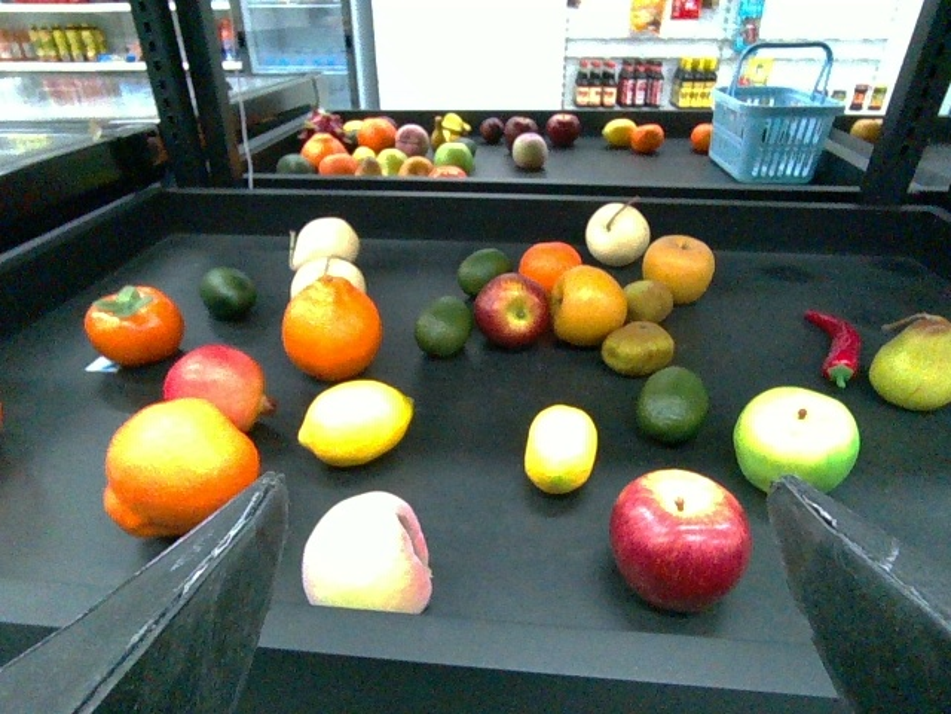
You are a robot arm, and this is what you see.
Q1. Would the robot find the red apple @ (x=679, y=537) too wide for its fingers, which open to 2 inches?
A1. yes

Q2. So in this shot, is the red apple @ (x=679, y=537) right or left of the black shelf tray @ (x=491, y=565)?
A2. right

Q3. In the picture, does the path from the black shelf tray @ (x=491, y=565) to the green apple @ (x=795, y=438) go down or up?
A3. up

